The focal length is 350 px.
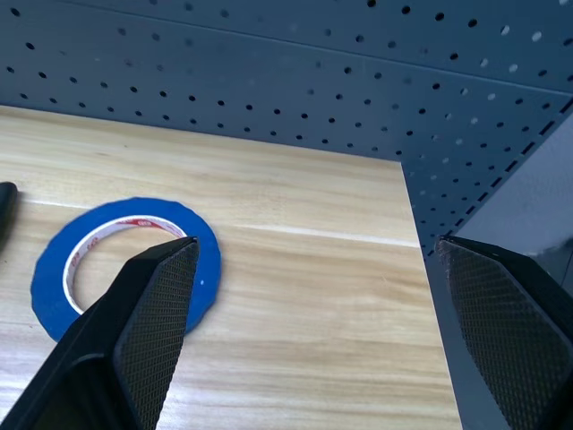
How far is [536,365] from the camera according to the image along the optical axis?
0.208 feet

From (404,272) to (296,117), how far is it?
0.154 meters

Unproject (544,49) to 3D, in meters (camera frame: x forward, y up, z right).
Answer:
(0.255, 0.121, 0.193)

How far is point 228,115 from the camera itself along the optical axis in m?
0.300

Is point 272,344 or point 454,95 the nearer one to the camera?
point 272,344

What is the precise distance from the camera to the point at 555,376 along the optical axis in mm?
59

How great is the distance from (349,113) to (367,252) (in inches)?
4.68

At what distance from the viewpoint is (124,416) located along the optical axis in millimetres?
61

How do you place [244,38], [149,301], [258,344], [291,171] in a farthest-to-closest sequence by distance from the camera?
1. [291,171]
2. [244,38]
3. [258,344]
4. [149,301]

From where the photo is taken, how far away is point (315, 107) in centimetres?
29.5

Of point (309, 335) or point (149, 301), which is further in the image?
point (309, 335)

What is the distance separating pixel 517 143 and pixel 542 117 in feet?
0.101

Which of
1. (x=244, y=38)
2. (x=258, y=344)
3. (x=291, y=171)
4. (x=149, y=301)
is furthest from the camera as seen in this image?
(x=291, y=171)

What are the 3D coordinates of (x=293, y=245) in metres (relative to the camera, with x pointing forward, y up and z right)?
(0.262, -0.022, 0.008)

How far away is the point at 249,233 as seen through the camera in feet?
0.861

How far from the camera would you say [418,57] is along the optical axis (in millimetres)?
261

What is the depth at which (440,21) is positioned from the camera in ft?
0.787

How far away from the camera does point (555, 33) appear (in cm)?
24.6

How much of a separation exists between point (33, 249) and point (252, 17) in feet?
0.690

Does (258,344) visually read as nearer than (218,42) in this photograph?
Yes

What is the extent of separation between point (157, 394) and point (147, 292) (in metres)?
0.022

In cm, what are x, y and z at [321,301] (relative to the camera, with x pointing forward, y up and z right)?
(23.6, -5.8, 2.7)
